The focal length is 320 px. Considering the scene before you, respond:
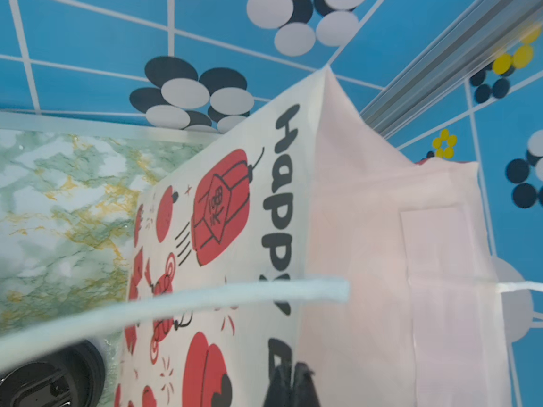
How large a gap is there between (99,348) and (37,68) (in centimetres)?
27.7

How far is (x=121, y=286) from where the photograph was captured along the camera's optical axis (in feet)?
1.150

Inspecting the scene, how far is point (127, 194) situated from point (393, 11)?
0.339 m

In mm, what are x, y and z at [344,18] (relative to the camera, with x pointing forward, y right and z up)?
(312, 73, 171)

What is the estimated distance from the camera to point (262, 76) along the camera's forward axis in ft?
1.244

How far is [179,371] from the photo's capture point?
0.148 metres

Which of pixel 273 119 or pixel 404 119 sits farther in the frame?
pixel 404 119

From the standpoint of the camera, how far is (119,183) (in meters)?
0.375

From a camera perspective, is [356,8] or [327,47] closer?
[356,8]

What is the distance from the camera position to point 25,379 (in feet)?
0.882

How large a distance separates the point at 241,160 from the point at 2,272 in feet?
1.048

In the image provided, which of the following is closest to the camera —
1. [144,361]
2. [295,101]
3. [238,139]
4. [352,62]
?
[295,101]

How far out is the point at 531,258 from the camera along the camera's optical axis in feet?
0.889

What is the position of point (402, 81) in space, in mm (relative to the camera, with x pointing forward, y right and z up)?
(382, 160, 138)

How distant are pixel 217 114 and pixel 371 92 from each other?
0.208 meters

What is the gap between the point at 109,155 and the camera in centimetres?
37.9

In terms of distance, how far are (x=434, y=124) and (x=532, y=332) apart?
0.715 ft

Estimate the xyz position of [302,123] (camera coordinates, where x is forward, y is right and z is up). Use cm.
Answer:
(10.8, 1.1, 2.6)

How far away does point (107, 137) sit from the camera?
385 millimetres

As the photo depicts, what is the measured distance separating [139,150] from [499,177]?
0.395 meters

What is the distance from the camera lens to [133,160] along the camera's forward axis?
38.7 centimetres

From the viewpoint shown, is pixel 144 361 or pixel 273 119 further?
pixel 144 361

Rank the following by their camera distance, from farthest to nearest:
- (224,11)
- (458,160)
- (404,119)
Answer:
(404,119)
(458,160)
(224,11)
